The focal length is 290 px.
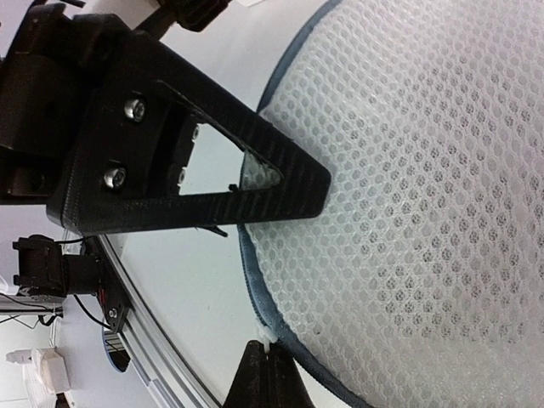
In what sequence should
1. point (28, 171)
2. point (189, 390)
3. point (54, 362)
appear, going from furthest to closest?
point (54, 362), point (189, 390), point (28, 171)

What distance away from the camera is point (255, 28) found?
0.297m

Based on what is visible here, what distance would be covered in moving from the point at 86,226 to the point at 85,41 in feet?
0.178

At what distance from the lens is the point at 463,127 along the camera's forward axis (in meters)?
0.079

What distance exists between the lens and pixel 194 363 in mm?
286

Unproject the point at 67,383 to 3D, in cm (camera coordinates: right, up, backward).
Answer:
(-50.2, -45.3, -52.2)

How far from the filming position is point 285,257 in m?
0.093

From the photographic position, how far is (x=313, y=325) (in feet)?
0.273

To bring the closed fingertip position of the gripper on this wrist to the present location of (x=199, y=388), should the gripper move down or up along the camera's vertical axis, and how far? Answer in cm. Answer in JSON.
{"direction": "down", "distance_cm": 14.9}

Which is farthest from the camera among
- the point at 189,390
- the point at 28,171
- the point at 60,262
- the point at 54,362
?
the point at 54,362

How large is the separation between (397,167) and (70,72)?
104mm

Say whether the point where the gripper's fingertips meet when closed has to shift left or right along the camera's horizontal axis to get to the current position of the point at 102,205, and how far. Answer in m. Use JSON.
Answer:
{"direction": "left", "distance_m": 0.049}

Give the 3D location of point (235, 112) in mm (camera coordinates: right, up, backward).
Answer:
(-9, 27, -83)

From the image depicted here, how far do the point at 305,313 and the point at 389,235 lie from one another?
3.5cm

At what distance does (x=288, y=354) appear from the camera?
0.080 m

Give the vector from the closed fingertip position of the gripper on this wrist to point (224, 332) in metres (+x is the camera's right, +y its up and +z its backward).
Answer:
(-0.041, -0.074, -0.171)

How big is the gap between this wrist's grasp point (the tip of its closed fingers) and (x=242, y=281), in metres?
0.168

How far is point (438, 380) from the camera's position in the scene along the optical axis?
6.8cm

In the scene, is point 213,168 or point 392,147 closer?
point 392,147

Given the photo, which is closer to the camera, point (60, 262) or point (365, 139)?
point (365, 139)

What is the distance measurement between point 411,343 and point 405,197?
4.5cm

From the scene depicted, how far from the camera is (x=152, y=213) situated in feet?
0.268

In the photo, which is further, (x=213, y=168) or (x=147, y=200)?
(x=213, y=168)

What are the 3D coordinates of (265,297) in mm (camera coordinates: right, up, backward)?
(0, -29, -89)

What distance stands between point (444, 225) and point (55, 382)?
823mm

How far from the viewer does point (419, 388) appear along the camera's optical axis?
69 millimetres

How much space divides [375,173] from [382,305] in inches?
1.61
